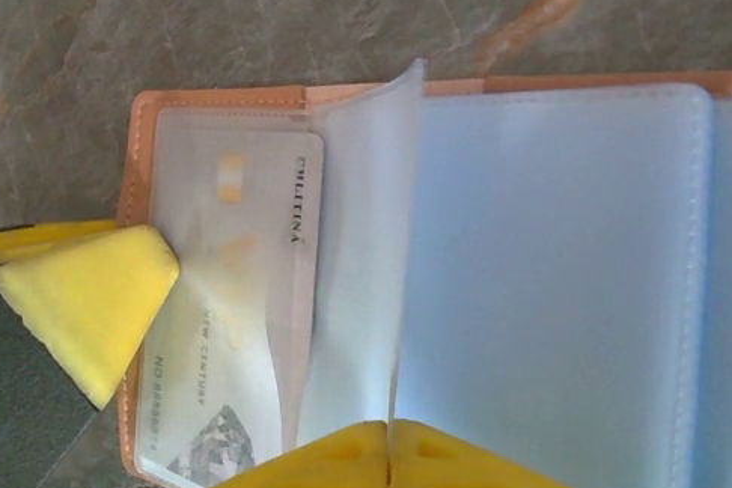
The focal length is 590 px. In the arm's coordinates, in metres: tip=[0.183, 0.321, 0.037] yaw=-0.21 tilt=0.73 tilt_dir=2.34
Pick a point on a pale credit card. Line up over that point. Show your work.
Pale credit card: at (237, 192)
Going straight down, the gripper lands at: (437, 424)
Gap right in the picture: about -0.053 m
Gap up in the picture: about 0.040 m
Picture right, in the arm's axes = (cos(yaw), sin(yaw)) = (cos(-0.21), sin(-0.21)) = (0.978, -0.208)
Picture up, in the arm's axes = (-sin(yaw), cos(yaw)) = (0.208, 0.978)
Move = gap right * picture right + gap up * picture up = -0.053 * (0.978, -0.208) + 0.040 * (0.208, 0.978) = (-0.044, 0.050) m
Goal = tip + move = (0.183, 0.321) + (-0.044, 0.050) = (0.139, 0.371) m
Distance to move = sqrt((-0.044)^2 + 0.050^2) = 0.067 m
Lined up before moving (within 0.02 m)? 0.067 >= 0.02, so no
